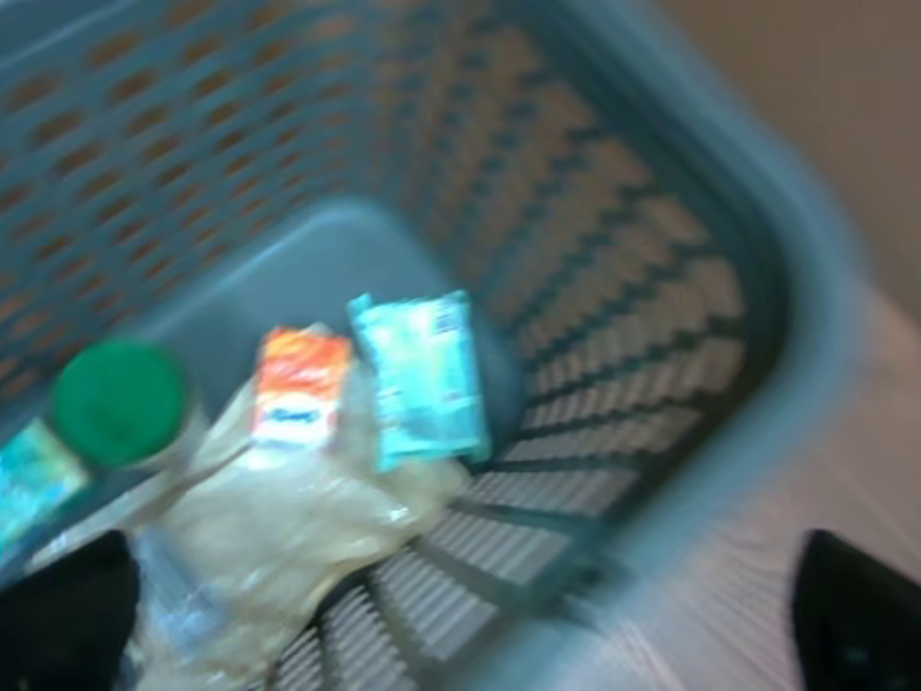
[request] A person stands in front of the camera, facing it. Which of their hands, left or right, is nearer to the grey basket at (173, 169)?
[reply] Right
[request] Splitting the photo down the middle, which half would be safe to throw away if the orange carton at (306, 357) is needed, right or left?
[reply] Right
